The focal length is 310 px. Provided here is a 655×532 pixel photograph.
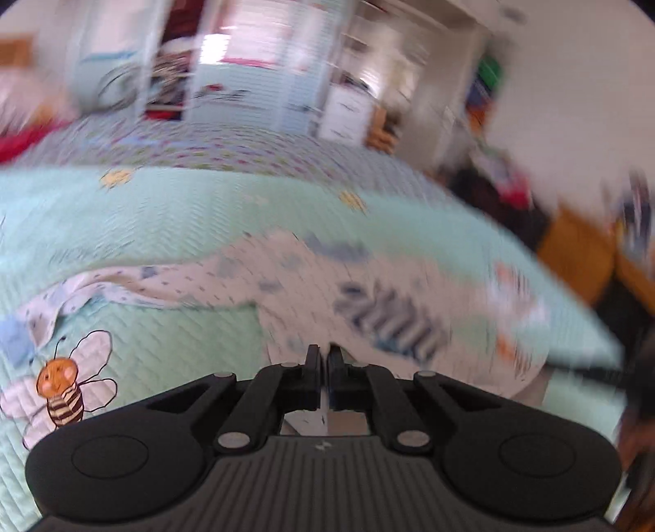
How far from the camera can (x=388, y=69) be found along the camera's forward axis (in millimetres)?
2579

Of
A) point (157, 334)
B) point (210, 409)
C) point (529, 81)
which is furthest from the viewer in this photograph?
point (529, 81)

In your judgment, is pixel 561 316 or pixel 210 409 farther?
pixel 561 316

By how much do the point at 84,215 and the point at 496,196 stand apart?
6.573 feet

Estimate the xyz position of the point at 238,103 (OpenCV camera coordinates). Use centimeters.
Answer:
(-61.2, -126.8, 189.1)

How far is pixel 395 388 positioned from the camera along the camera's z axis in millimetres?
84

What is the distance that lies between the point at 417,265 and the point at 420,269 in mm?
13

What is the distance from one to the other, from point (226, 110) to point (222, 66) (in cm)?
34.9

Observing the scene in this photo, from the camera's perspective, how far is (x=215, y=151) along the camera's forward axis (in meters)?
0.86

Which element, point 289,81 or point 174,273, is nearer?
point 174,273

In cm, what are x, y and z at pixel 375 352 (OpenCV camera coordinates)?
(6.0, 8.5, 33.7)

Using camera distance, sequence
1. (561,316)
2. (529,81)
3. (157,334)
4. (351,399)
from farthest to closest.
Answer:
(529,81) → (561,316) → (157,334) → (351,399)

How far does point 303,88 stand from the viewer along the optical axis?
1.97 metres

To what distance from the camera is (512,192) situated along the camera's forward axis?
5.497 ft

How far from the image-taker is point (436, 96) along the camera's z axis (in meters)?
2.42

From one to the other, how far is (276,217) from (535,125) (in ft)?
7.44

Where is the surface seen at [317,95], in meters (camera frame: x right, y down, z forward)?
(-0.041, -1.403, 2.050)

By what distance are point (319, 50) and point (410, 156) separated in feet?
4.87

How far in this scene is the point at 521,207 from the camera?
138.6cm

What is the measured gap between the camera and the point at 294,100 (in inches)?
79.27

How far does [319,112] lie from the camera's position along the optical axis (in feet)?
7.01

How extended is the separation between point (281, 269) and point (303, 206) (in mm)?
256
